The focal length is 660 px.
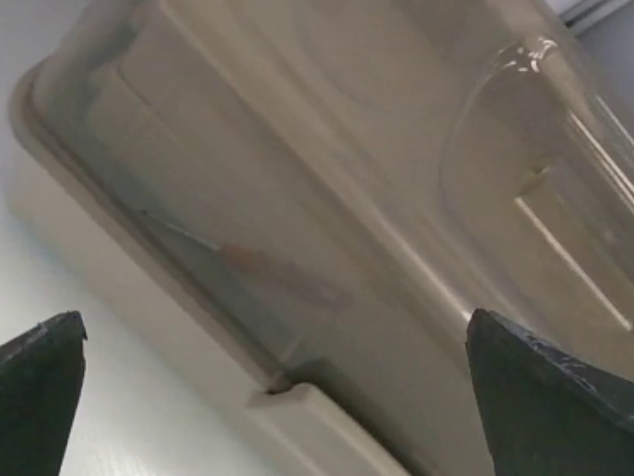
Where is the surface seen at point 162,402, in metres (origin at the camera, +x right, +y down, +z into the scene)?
(-0.089, 0.094, 0.372)

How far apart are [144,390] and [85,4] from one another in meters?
0.248

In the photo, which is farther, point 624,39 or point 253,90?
point 624,39

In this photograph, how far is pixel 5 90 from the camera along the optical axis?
1.216 feet

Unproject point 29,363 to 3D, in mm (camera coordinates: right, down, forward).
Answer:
(-52, 23, 115)

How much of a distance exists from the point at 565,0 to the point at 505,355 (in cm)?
76.9

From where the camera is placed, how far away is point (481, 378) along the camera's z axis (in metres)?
0.140

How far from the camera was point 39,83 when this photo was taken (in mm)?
263

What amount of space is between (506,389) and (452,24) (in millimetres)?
211

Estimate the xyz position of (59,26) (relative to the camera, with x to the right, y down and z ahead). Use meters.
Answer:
(-0.160, -0.132, 0.403)

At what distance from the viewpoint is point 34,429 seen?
4.60 inches

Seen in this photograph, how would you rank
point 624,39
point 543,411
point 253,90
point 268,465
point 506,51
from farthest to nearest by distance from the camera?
point 624,39 > point 268,465 > point 506,51 > point 253,90 > point 543,411

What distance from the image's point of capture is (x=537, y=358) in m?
0.113

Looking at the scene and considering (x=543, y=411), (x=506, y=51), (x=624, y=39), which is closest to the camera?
(x=543, y=411)

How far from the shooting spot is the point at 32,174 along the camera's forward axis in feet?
0.934

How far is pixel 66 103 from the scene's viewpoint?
25.9 cm

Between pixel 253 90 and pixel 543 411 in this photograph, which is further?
pixel 253 90

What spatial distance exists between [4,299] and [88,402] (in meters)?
0.071

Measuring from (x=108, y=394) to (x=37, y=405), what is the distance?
0.822 feet

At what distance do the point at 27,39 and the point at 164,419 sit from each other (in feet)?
0.786

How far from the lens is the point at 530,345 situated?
0.395 feet

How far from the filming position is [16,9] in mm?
389
